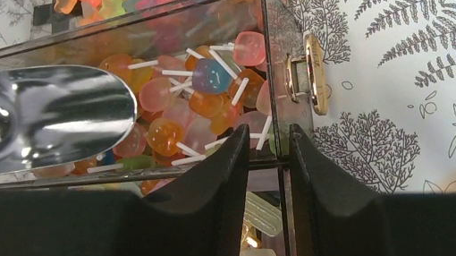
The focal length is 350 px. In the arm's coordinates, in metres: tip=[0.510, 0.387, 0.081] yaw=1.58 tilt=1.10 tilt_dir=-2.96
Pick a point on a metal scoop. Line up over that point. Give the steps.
Metal scoop: at (53, 115)
Where the gripper would land: (302, 139)
Error right in the picture ≈ -0.116 m
Error up in the picture ≈ 0.011 m
Picture right, in the arm's axes = (cos(yaw), sin(yaw)) = (cos(1.58), sin(1.58)) = (-0.009, 1.000)
Picture up, in the arm's axes = (-sin(yaw), cos(yaw)) = (-1.000, -0.009)
Move = error right * picture right + error up * picture up = -0.116 * (-0.009, 1.000) + 0.011 * (-1.000, -0.009) = (-0.010, -0.116) m
New position = tip + move = (0.510, 0.387) + (-0.010, -0.116) = (0.500, 0.271) m
Distance to move = sqrt((-0.010)^2 + (-0.116)^2) = 0.116 m
Lined up before the move (within 0.02 m)? 0.116 >= 0.02, so no
